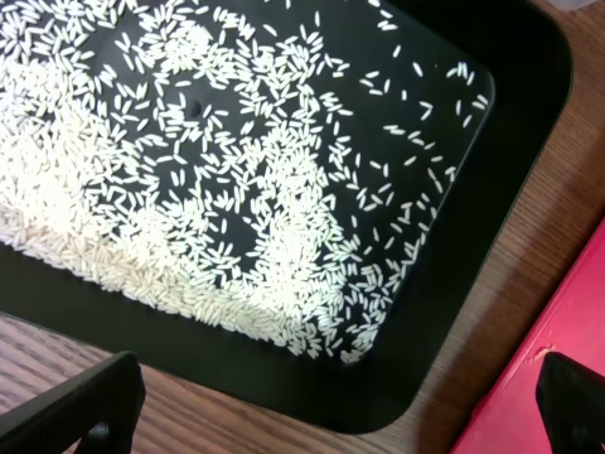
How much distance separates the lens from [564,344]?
0.21 m

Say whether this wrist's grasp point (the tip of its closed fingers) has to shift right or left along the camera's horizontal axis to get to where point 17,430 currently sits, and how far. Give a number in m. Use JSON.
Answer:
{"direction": "left", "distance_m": 0.051}

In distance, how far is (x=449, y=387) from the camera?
214 mm

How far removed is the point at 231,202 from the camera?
18.6 centimetres

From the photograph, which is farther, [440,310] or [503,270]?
[503,270]

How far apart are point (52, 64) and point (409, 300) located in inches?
7.20

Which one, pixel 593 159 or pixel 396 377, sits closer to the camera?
pixel 396 377

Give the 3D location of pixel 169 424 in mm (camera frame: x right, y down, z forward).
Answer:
(-64, 95, 203)

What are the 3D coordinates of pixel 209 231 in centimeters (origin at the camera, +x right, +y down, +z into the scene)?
(-4.1, 0.2, 18.7)

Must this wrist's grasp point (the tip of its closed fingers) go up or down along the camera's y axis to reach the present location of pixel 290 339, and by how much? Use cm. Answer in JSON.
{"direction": "down", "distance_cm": 2.0}

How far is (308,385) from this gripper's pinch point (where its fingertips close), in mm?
102

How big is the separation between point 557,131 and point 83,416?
227mm

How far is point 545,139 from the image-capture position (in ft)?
0.51

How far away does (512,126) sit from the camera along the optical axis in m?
0.18

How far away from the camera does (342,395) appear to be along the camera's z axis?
188 mm

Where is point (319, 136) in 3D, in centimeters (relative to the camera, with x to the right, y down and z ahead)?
(0.8, -4.1, 18.5)

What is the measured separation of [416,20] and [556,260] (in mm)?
144

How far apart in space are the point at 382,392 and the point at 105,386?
12.9 cm

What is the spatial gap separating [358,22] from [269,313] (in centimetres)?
13.9

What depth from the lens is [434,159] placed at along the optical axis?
192 millimetres

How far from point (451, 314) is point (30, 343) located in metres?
0.18

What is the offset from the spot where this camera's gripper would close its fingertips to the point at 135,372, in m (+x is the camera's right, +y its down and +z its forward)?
(-0.046, -0.001, 0.002)

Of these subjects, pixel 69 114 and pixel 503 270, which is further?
pixel 503 270

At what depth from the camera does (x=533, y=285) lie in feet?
0.69

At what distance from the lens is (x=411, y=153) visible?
19.0 centimetres
